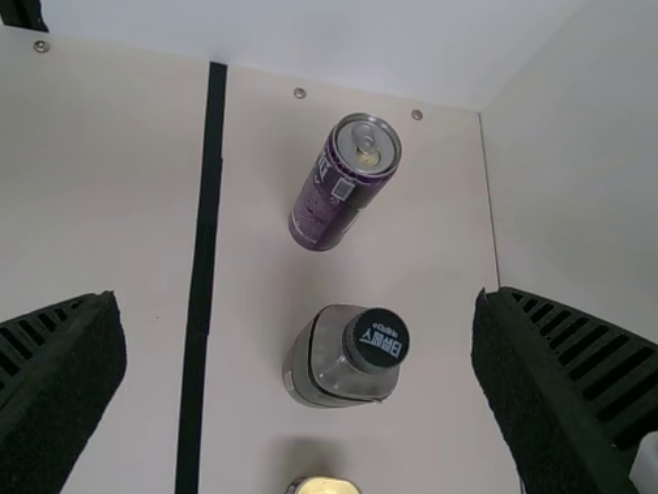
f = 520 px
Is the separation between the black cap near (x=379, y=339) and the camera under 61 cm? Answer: Yes.
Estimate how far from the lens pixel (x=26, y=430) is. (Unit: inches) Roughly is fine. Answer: Roughly 3 in.
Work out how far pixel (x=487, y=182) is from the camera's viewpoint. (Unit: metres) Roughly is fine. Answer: Roughly 0.60 m.
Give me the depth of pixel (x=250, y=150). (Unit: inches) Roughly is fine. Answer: Roughly 21 in.
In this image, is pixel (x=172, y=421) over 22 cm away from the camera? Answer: Yes.
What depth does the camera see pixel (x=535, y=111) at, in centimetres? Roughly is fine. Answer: Roughly 54 cm.
